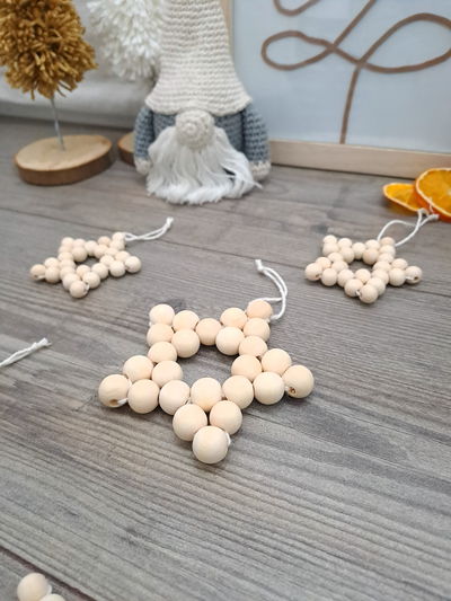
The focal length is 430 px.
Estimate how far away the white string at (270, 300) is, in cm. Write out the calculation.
Endpoints: (268, 266), (270, 322)
Real size ~ 3.2 cm
Size in the image = sqrt((270 - 268)**2 + (322 - 266)**2) = 56 px
Distance from the camera = focal length * real size / size in the image = 430 * 3.2 / 56 = 24.6 cm
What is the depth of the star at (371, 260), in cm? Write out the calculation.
Endpoints: (322, 240), (421, 280)
Real size ~ 6.3 cm
Size in the image = sqrt((421 - 322)**2 + (280 - 240)**2) = 107 px
Distance from the camera = focal length * real size / size in the image = 430 * 6.3 / 107 = 25.3 cm
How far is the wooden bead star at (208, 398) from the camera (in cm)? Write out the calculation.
Endpoints: (114, 408), (260, 299)
Real size ~ 8.4 cm
Size in the image = sqrt((260 - 114)**2 + (408 - 299)**2) = 182 px
Distance from the camera = focal length * real size / size in the image = 430 * 8.4 / 182 = 19.8 cm
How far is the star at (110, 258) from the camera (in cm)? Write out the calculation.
Endpoints: (35, 281), (172, 218)
Real size ~ 10.2 cm
Size in the image = sqrt((172 - 35)**2 + (281 - 218)**2) = 151 px
Distance from the camera = focal length * real size / size in the image = 430 * 10.2 / 151 = 29.0 cm
